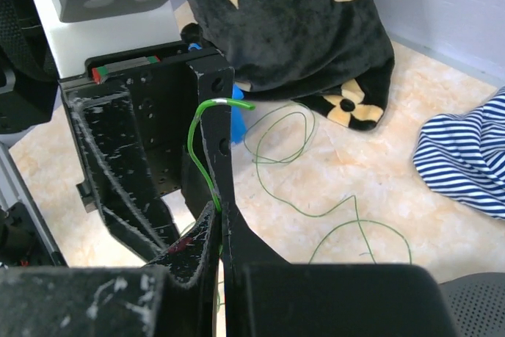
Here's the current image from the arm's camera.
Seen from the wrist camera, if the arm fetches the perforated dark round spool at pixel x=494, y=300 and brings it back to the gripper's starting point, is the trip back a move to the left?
yes

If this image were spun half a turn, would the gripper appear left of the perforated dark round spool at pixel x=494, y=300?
no

